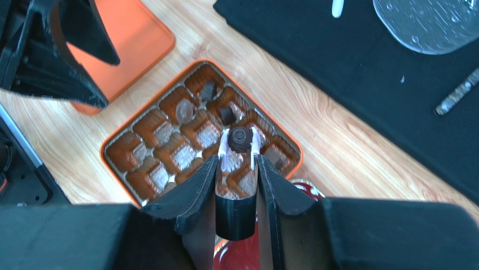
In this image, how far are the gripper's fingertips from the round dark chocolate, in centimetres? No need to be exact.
~2 centimeters
